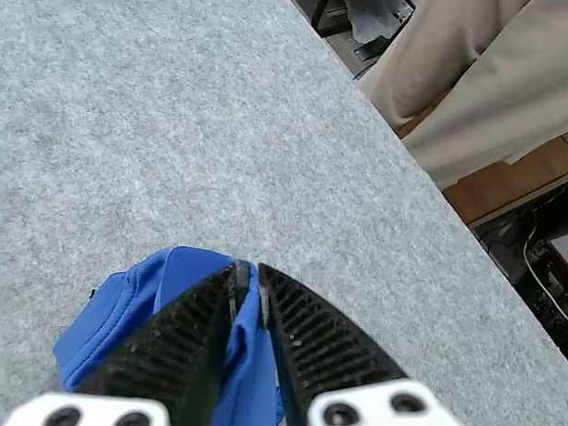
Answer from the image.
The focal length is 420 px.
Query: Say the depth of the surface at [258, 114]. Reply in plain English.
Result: That's 46.2 cm.
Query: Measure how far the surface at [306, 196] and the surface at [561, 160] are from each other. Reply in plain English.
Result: Straight line: 94.6 cm.
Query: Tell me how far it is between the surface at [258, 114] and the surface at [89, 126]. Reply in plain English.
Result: It's about 17.4 cm.
